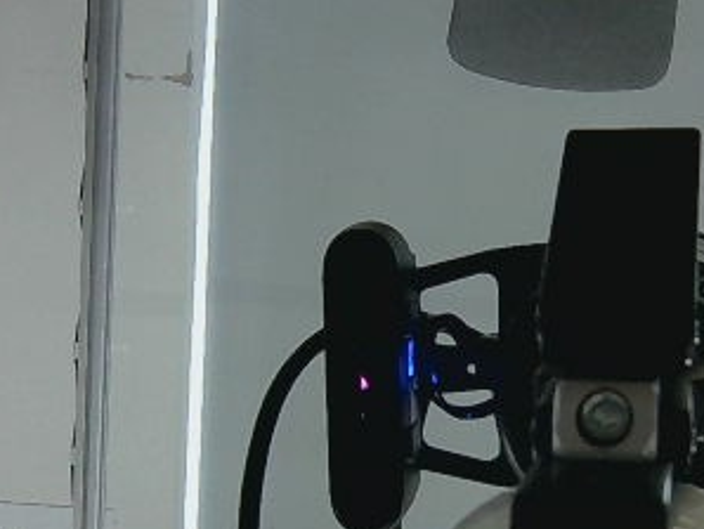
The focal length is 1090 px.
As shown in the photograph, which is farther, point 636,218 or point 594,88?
point 594,88

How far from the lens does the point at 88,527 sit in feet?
4.258

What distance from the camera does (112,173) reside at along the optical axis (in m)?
1.301

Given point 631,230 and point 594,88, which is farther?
point 594,88

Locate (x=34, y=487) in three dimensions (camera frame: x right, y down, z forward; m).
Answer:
(-0.691, 0.490, 2.445)

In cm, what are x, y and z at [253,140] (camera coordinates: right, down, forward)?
(-20.5, -26.1, 240.3)

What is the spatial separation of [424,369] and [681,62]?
2.166m

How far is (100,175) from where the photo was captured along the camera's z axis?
1289mm

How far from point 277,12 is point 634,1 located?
0.766 metres

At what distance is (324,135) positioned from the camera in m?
2.381

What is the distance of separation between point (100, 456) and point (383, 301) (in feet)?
3.523

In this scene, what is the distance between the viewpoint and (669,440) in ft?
0.540

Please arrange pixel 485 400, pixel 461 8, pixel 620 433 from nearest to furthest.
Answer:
pixel 620 433 → pixel 485 400 → pixel 461 8

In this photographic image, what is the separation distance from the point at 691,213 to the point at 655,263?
1.4 centimetres

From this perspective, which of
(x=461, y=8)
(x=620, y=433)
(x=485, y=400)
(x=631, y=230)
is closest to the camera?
(x=620, y=433)

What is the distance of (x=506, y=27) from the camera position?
2031mm

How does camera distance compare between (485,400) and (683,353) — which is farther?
(485,400)

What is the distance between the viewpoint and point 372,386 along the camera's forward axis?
295 mm

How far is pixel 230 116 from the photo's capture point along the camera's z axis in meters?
2.411

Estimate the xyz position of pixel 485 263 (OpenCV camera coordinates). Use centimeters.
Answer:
(3.5, 0.0, 29.0)

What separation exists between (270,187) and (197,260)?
22.4 cm

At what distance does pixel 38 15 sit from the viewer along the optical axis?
7.993 ft

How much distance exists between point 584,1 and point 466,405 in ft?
6.117
